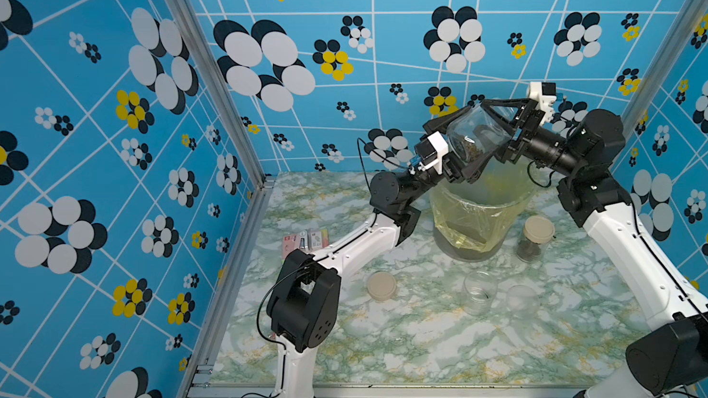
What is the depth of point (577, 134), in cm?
54.2
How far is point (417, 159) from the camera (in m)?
0.560
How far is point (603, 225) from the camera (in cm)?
51.9
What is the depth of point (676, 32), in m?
0.856
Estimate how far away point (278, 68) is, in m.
0.961
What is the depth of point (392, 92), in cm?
102.4
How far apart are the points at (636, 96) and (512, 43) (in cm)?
40.3
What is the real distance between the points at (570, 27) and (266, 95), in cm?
83.6
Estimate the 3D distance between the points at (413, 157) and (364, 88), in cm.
54.8
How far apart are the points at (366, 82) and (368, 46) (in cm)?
10.4
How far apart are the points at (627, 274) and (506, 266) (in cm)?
51.1
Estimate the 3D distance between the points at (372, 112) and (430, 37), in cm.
27.9
